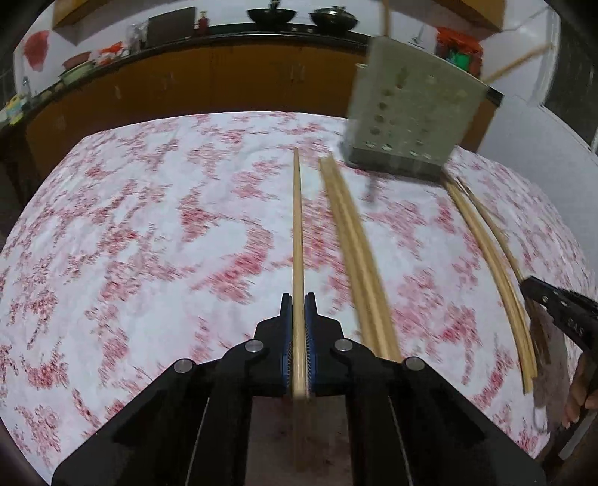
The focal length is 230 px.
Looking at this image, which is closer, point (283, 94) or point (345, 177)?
point (345, 177)

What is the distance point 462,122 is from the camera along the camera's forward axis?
0.584 ft

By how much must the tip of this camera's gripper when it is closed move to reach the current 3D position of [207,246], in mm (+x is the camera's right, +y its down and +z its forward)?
(-63, -32, 21)

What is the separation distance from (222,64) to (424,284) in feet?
4.575

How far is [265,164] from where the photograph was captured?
0.219 metres

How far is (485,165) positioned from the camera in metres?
0.349

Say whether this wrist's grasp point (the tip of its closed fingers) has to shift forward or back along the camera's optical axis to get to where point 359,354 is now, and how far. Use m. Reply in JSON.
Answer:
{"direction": "back", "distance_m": 0.058}

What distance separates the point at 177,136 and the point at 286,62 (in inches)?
44.57

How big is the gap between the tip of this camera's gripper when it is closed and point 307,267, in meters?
0.028

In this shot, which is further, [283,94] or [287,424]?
[283,94]

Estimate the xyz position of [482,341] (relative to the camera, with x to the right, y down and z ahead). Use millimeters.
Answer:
(141, 75, 122)

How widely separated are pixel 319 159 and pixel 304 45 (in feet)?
3.890

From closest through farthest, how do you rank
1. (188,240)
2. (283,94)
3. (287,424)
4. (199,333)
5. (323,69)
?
(287,424), (199,333), (188,240), (323,69), (283,94)

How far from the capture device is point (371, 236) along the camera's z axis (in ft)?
0.569

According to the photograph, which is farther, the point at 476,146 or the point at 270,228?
the point at 476,146

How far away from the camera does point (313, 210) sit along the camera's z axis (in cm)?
18.4

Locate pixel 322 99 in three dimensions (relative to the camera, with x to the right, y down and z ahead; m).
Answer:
(0.145, -0.854, 1.184)

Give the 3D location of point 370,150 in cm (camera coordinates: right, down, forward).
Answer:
(7.5, -9.6, 21.9)

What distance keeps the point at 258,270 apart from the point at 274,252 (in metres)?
0.018

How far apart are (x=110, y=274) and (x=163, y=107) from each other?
1472 millimetres

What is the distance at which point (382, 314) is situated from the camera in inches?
5.13

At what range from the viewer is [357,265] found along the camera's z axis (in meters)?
0.153

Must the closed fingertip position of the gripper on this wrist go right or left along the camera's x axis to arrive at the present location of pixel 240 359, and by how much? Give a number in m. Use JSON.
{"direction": "left", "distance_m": 0.019}

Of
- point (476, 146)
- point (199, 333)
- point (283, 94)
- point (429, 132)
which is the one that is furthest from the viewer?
point (476, 146)

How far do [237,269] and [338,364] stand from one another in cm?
9.4

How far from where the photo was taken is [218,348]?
111 millimetres

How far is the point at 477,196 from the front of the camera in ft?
0.818
